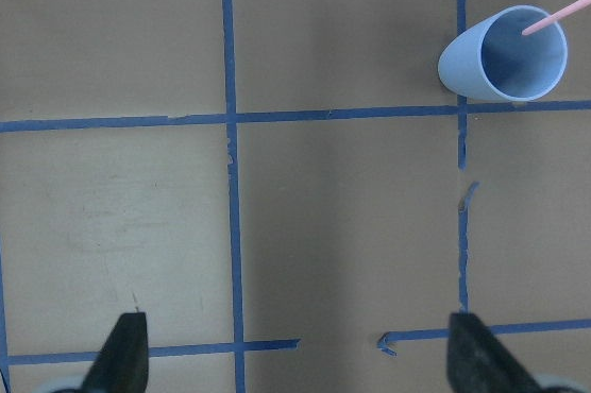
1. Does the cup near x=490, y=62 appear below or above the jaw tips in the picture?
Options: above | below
above
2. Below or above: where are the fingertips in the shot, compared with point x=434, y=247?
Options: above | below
below
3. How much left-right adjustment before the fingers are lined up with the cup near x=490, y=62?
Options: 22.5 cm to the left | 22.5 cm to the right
22.5 cm to the right
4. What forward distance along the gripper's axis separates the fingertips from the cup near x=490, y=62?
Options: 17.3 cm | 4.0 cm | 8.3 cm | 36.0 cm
36.0 cm
